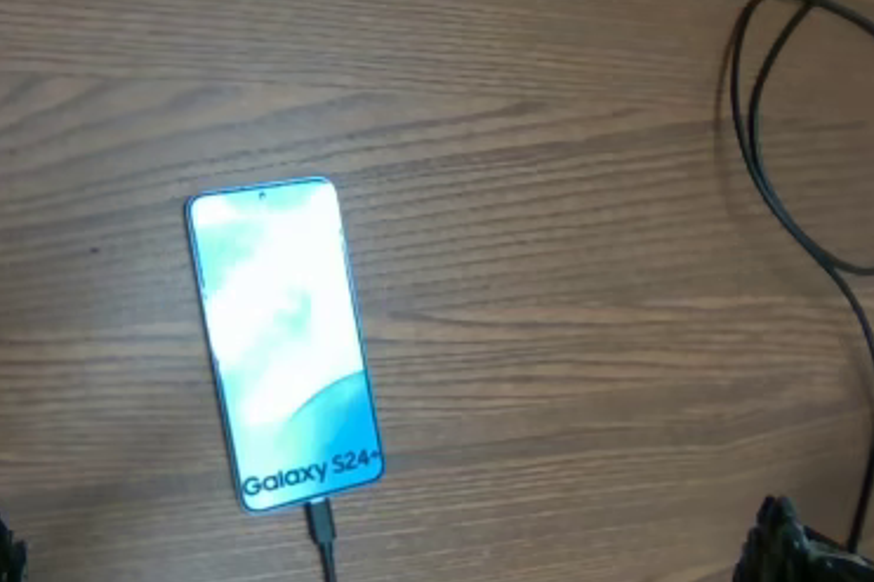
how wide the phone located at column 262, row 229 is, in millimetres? 74 mm
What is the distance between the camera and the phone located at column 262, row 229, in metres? 0.379 m
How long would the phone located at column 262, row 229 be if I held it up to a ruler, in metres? 0.156 m
